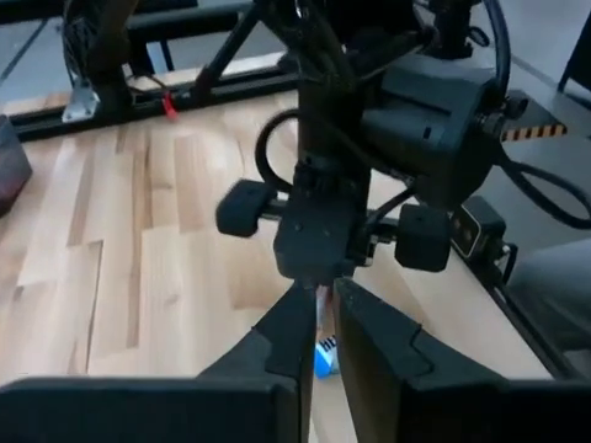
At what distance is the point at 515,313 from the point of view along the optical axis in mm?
347

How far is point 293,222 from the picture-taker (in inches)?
10.83

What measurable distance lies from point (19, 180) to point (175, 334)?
35.7cm

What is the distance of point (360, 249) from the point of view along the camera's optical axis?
28.2 centimetres

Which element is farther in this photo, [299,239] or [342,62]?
[299,239]

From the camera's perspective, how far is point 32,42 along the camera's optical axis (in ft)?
11.04

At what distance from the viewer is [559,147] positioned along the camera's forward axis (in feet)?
6.34

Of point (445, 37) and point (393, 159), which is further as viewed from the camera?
point (445, 37)

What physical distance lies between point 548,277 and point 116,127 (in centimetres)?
71.1

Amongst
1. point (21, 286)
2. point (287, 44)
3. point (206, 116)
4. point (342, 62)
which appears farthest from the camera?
point (206, 116)

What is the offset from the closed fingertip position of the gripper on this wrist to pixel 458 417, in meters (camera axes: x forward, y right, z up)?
(-0.067, 0.010, -0.001)

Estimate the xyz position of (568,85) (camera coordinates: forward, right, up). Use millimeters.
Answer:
(2325, 1580, 789)

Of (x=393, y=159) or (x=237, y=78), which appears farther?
(x=237, y=78)

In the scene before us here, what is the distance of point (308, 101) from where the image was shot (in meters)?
0.26

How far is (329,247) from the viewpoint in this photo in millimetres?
259

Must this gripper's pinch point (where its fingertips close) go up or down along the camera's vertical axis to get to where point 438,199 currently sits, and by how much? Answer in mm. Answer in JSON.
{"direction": "up", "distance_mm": 32}

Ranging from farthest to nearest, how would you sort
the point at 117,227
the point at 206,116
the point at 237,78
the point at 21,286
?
the point at 237,78 → the point at 206,116 → the point at 117,227 → the point at 21,286

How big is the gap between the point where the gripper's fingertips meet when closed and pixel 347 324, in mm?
24

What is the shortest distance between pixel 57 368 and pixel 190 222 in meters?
0.20

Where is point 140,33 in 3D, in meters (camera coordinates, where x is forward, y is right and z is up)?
(0.864, -0.339, 0.411)

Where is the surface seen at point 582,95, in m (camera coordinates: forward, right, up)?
(2.240, 1.604, 0.705)

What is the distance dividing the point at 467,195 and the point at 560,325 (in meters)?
0.49

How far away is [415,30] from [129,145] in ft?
1.59

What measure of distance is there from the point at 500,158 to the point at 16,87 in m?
3.52

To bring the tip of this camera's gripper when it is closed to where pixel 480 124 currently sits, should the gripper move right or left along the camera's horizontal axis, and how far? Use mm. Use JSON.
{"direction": "right", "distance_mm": 89}

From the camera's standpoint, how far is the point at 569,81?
232.8cm

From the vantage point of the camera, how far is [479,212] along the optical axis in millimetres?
366
